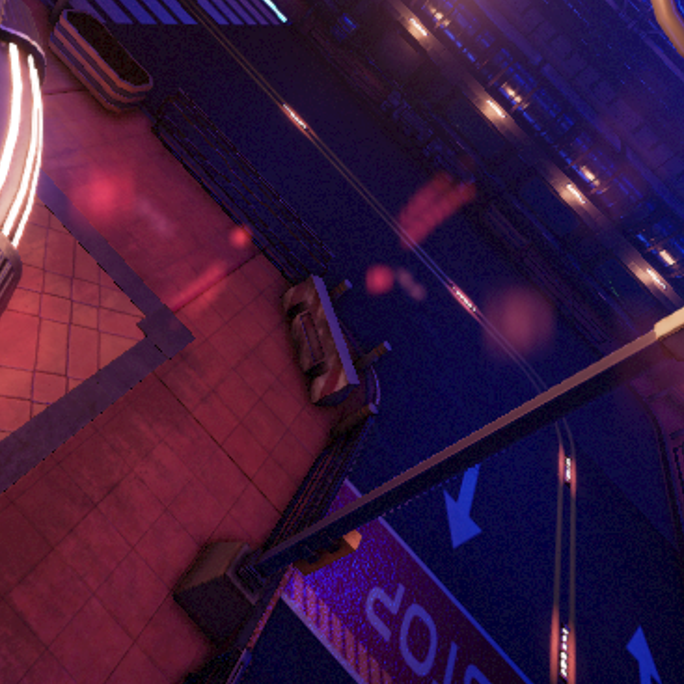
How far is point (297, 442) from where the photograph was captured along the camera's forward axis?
10634 mm

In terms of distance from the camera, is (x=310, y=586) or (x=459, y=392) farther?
(x=459, y=392)

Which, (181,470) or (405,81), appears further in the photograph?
(405,81)

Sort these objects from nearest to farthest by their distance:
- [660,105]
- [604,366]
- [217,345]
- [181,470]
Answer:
1. [604,366]
2. [181,470]
3. [217,345]
4. [660,105]

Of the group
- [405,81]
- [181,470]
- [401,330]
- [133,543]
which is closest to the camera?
[133,543]

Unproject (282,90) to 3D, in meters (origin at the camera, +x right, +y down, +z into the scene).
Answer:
(-2.04, -8.53, 19.01)

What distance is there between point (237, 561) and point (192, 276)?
17.4ft

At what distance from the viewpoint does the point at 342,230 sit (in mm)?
16435

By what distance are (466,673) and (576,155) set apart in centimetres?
2174

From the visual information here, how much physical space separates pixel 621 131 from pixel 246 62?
628 inches

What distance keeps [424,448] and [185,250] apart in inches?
261

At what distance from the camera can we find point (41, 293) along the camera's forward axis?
27.9 feet

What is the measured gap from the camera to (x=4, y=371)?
7.56m

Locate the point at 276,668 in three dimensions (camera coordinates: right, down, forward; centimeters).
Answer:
(-91, 419, 852)

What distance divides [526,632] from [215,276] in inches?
356

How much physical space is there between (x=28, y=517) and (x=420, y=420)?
883 cm

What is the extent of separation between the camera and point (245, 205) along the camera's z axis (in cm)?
1376

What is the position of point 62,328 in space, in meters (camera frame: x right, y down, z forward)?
(-4.08, -0.22, 8.46)

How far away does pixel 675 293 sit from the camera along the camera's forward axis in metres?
27.0

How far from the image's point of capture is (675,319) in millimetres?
4626

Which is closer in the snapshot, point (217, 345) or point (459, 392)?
point (217, 345)

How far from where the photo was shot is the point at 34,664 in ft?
21.0

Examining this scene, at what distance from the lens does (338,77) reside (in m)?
23.6
